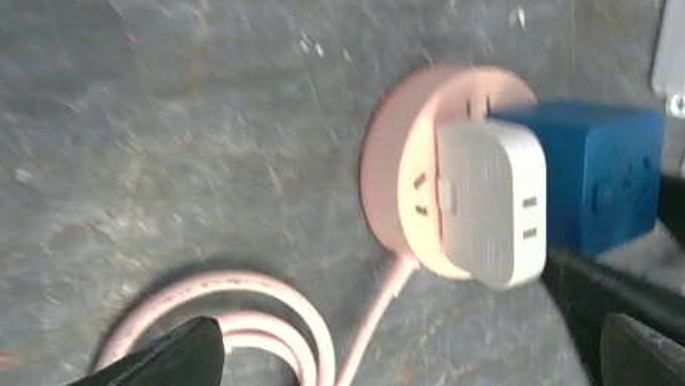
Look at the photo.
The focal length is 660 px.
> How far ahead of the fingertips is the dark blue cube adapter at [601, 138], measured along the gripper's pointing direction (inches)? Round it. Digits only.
5
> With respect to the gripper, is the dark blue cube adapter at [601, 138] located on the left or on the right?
right
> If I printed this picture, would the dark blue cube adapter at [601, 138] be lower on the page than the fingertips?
no
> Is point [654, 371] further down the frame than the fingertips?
yes
